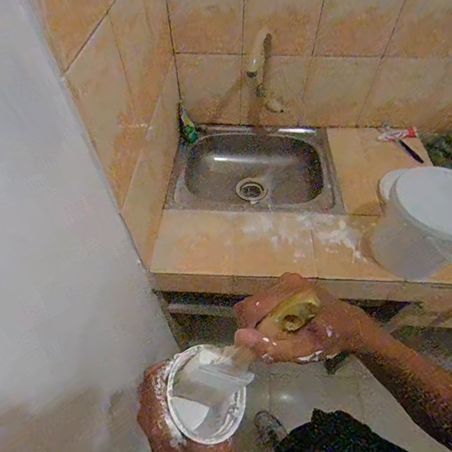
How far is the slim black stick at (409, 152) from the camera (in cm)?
98.2
